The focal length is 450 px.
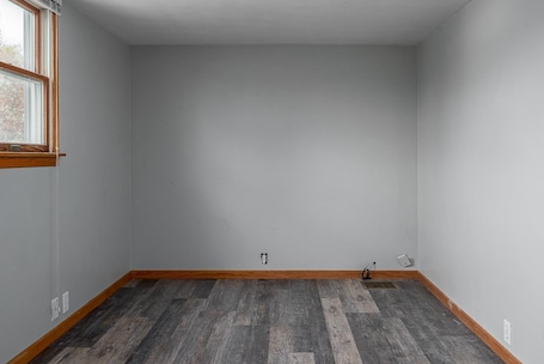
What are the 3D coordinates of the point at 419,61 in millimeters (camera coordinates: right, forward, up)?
(1638, 4944, 1338)

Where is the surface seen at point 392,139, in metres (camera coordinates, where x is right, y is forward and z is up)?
(1.36, 5.06, 0.48)

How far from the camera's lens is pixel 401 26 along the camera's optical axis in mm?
4255

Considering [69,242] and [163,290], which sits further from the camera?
[163,290]

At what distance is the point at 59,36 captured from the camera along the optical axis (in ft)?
11.3

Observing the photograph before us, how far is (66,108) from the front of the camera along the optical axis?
11.9 feet

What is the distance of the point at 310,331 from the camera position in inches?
141

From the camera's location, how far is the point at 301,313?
13.1 feet

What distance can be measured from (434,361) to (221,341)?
149 cm

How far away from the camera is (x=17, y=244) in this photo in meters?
3.01

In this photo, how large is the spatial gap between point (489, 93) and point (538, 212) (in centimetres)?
101

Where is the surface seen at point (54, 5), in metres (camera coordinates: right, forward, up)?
(-1.58, 3.34, 1.29)

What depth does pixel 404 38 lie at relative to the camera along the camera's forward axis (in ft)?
15.4

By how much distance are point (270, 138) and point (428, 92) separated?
176 centimetres

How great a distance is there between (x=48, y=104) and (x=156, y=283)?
233 cm

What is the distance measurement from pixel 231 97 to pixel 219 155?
660mm

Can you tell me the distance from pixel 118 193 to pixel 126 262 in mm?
785

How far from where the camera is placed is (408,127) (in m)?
5.04

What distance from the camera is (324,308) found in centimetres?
410

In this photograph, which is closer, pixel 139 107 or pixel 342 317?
pixel 342 317

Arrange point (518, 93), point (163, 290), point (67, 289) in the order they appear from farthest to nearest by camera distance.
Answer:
point (163, 290)
point (67, 289)
point (518, 93)

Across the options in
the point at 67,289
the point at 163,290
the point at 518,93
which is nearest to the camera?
the point at 518,93

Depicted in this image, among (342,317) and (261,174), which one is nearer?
(342,317)
